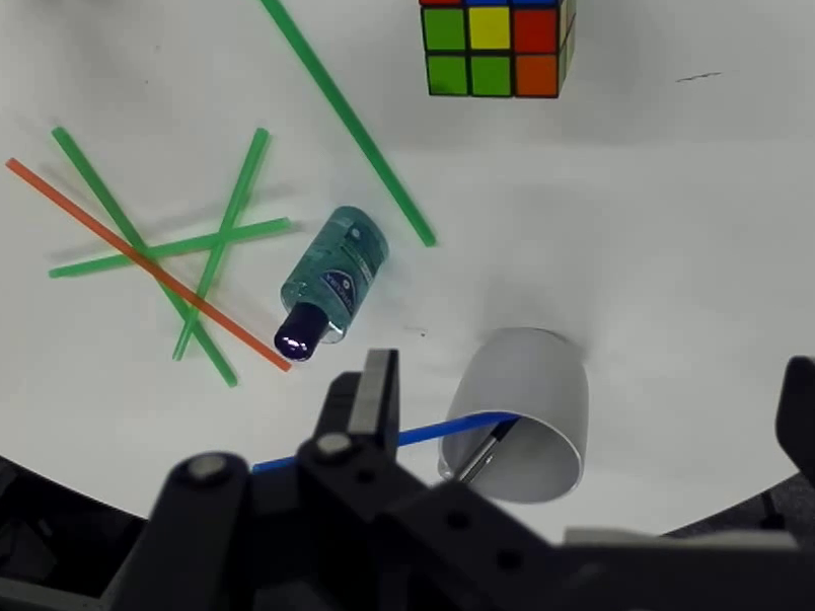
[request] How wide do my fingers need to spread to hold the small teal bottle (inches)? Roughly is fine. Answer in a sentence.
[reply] I'd say 2 inches.
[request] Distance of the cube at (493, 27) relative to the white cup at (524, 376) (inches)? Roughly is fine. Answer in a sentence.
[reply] That's roughly 9 inches.
